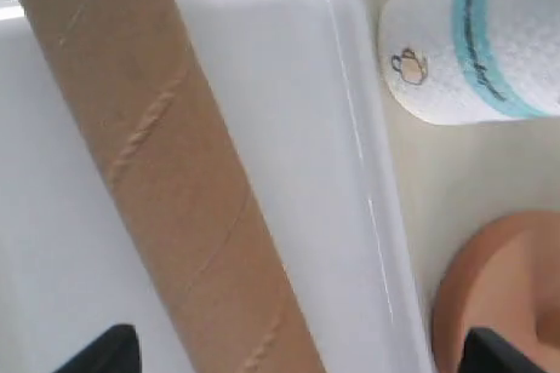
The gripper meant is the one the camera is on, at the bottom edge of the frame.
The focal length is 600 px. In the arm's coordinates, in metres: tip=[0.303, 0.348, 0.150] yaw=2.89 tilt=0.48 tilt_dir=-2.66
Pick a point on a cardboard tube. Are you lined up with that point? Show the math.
Cardboard tube: pixel (101, 10)
Spot straight below the gripper: (194, 282)
Offset right in the image ≈ -0.034 m
Offset up in the image ≈ 0.092 m
Image right, in the arm's axes = (cos(yaw), sin(yaw)) = (cos(2.89), sin(2.89)) = (-0.969, 0.249)
Image up, in the arm's axes = (-sin(yaw), cos(yaw)) = (-0.249, -0.969)
Move = offset right × image right + offset up × image up = -0.034 × (-0.969, 0.249) + 0.092 × (-0.249, -0.969) = (0.010, -0.098) m
Target = tip + move = (0.303, 0.348) + (0.010, -0.098) = (0.313, 0.250) m
Distance to move = √(0.010² + (-0.098)²) = 0.099 m
Lined up (within 0.02 m)? 0.099 ≥ 0.02, so no
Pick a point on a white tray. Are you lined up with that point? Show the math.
White tray: pixel (45, 270)
Spot straight below the gripper: (194, 282)
Offset right in the image ≈ -0.051 m
Offset up in the image ≈ -0.001 m
Image right, in the arm's axes = (cos(yaw), sin(yaw)) = (cos(2.89), sin(2.89)) = (-0.969, 0.249)
Image up, in the arm's axes = (-sin(yaw), cos(yaw)) = (-0.249, -0.969)
Move = offset right × image right + offset up × image up = -0.051 × (-0.969, 0.249) + (-0.001) × (-0.249, -0.969) = (0.050, -0.012) m
Target = tip + move = (0.303, 0.348) + (0.050, -0.012) = (0.353, 0.336) m
Distance to move = √(0.050² + (-0.012)²) = 0.051 m
Lined up (within 0.02 m)? 0.051 ≥ 0.02, so no
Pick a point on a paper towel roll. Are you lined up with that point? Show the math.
Paper towel roll: pixel (506, 32)
Spot straight below the gripper: (194, 282)
Offset right in the image ≈ 0.103 m
Offset up in the image ≈ 0.095 m
Image right, in the arm's axes = (cos(yaw), sin(yaw)) = (cos(2.89), sin(2.89)) = (-0.969, 0.249)
Image up, in the arm's axes = (-sin(yaw), cos(yaw)) = (-0.249, -0.969)
Move = offset right × image right + offset up × image up = 0.103 × (-0.969, 0.249) + 0.095 × (-0.249, -0.969) = (-0.123, -0.066) m
Target = tip + move = (0.303, 0.348) + (-0.123, -0.066) = (0.180, 0.282) m
Distance to move = √((-0.123)² + (-0.066)²) = 0.140 m
Lined up (within 0.02 m)? 0.140 ≥ 0.02, so no
